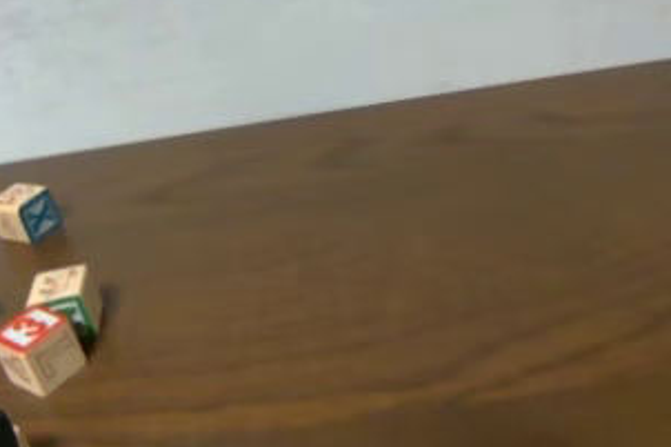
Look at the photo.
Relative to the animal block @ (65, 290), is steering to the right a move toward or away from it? away from
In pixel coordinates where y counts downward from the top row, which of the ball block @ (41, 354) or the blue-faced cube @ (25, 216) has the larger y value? the ball block
